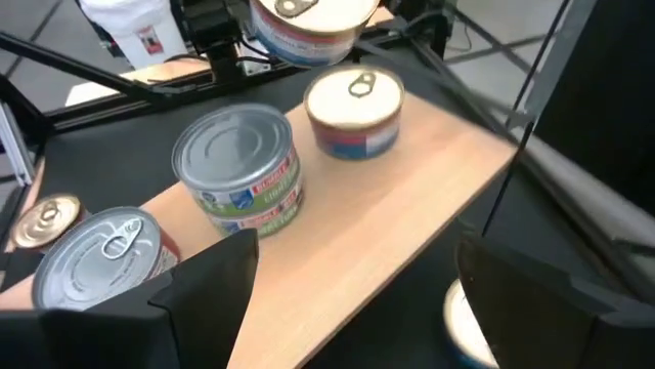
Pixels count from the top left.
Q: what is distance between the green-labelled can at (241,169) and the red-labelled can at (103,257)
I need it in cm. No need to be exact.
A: 12
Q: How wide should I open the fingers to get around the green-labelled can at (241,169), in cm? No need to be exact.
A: 8
